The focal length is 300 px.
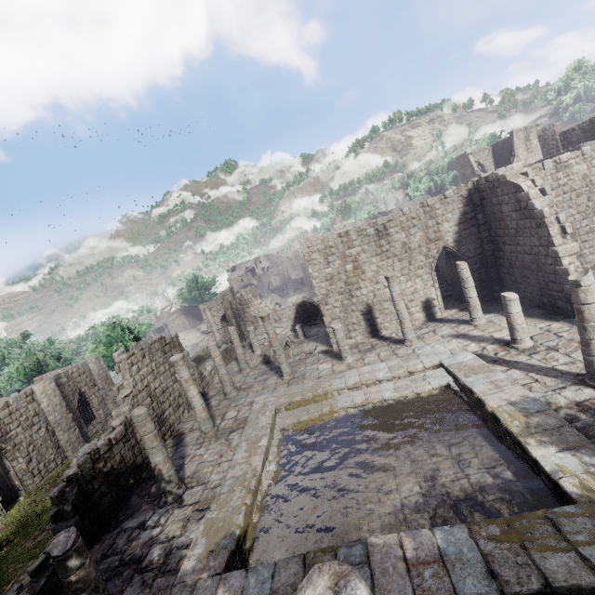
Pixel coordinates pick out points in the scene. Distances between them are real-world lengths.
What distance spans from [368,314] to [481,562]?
45.6 ft

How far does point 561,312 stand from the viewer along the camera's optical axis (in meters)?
13.2

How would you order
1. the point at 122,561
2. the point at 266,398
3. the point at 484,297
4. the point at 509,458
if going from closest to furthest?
the point at 509,458
the point at 122,561
the point at 266,398
the point at 484,297

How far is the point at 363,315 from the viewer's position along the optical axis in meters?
18.6

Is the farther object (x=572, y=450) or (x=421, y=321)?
(x=421, y=321)

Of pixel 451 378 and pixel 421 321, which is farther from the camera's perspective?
pixel 421 321

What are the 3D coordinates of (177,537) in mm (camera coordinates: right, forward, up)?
(-3484, 8609, -6955)

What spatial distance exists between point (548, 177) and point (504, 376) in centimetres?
1330

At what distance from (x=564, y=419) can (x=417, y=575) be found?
19.0 feet

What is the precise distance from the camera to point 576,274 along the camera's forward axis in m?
8.18

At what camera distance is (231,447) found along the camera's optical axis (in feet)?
40.0

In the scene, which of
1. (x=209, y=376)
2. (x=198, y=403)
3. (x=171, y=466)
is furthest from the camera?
(x=209, y=376)

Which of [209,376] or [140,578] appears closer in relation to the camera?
[140,578]

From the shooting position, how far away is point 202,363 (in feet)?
112

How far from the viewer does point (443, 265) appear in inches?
986

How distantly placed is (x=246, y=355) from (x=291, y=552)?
18.1 m

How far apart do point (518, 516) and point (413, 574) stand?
90.8 inches

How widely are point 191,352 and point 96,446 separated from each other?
176 ft

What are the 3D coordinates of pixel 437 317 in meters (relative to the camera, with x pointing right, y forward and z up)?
(8.58, 18.23, -1.23)

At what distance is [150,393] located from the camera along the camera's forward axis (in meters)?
14.5

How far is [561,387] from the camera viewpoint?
8.96 meters

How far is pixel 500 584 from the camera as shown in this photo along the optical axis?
4.79 metres

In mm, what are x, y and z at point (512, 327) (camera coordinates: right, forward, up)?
(8483, 11727, -1191)
